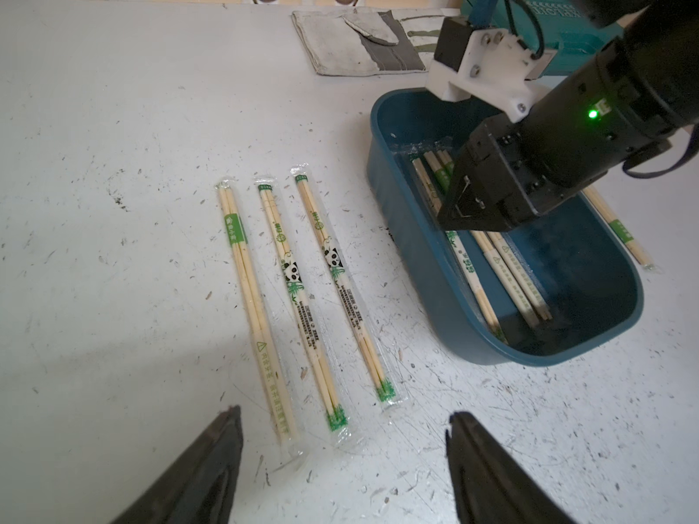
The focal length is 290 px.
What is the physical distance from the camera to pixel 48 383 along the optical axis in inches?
7.15

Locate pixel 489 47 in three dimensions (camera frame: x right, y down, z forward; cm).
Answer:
(10.4, -15.0, 21.8)

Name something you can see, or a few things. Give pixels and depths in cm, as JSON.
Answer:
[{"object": "white table", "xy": [65, 136], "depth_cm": 26.2}]

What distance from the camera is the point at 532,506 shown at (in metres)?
0.060

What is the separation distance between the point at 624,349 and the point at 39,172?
21.15 inches

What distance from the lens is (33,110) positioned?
26.7 centimetres

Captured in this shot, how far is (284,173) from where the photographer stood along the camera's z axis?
291mm

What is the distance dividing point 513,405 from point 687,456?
0.154 m

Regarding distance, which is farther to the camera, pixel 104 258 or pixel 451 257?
pixel 451 257

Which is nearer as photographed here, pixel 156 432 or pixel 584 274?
pixel 156 432

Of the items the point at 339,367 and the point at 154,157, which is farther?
the point at 154,157

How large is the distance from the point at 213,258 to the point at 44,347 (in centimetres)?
11.4

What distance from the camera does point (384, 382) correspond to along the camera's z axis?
0.219 m

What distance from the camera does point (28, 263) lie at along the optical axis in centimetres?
21.0

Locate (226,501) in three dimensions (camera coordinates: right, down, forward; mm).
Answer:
(-35, 64, 83)

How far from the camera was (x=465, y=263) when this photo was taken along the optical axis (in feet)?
0.897

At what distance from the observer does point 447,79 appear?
0.235m

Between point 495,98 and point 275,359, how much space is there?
0.234 meters
